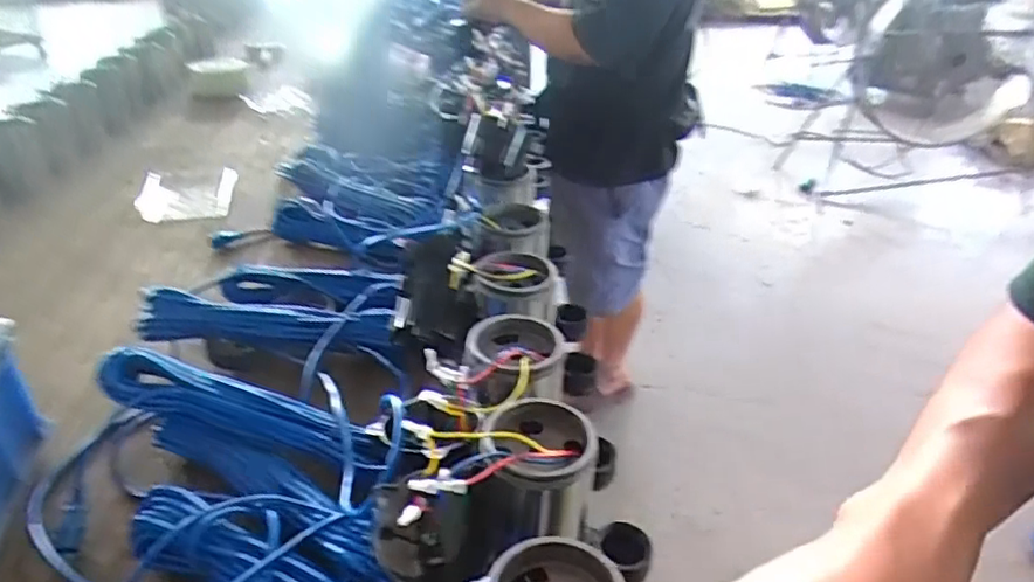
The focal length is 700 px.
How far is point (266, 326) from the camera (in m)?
0.864
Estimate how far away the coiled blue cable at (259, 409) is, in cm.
75.3
